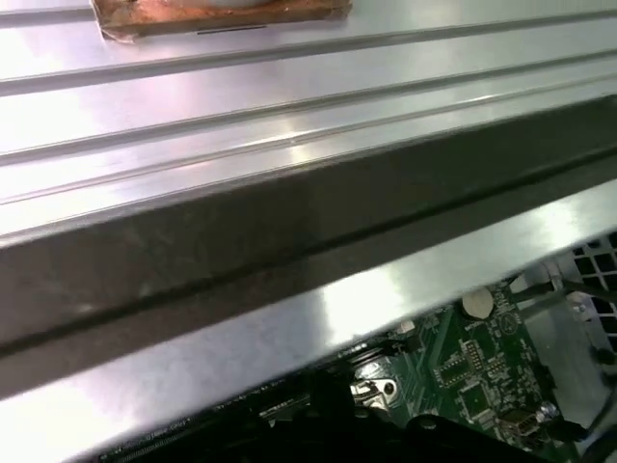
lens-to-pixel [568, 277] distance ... 25.7 centimeters
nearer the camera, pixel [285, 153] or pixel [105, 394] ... pixel [105, 394]
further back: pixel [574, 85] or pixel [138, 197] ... pixel [574, 85]
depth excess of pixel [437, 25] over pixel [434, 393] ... 8.0 centimeters
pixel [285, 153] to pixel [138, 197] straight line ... 8.5 centimeters
